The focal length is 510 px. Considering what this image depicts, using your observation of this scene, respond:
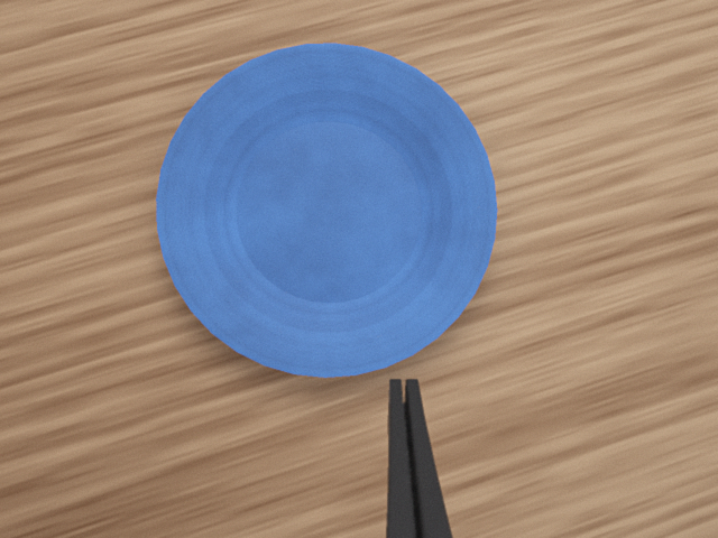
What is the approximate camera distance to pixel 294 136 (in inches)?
13.40

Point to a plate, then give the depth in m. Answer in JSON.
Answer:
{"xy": [327, 210], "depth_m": 0.336}

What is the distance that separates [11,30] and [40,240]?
0.470 ft

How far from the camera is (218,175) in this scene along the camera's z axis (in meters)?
0.329

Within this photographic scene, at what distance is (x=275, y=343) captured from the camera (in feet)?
1.028

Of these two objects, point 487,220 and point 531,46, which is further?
point 531,46

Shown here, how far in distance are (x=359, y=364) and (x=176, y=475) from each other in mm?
134

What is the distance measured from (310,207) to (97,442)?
0.648ft

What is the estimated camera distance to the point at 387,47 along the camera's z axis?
0.355 meters

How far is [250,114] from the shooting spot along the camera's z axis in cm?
33.3

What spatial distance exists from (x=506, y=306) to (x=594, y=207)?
0.092 metres

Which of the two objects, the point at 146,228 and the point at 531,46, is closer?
the point at 146,228

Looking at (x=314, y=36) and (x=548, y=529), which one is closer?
(x=548, y=529)

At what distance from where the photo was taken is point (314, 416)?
0.327 m

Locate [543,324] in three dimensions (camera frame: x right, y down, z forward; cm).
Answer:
(12.3, 3.7, 34.1)

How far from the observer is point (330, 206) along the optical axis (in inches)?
13.26

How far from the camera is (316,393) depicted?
1.076 ft

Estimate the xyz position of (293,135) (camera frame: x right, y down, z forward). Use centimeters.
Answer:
(-4.4, -8.9, 34.0)
